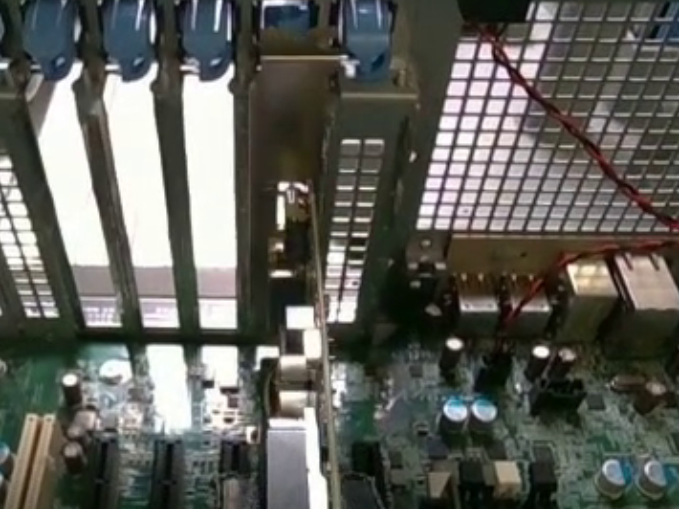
Query: Is the point at (335, 341) more remote from the camera than the point at (503, 110)?
Result: Yes.
Query: Is the motherboard located at (582, 498) more distant from the camera than 100 millimeters?
Result: Yes.
Query: How far away from the viewer does the point at (660, 102) sit?
Result: ~228 millimeters.
Query: I want to know how far the point at (503, 110) is from the motherboard located at (582, 498).
Result: ~121 millimeters.
Query: So how far away from us is the point at (266, 274) in this picture?
Result: ~242 millimeters.
Query: Tell me if the point at (601, 293) is farther away than the point at (645, 85).
Result: Yes.
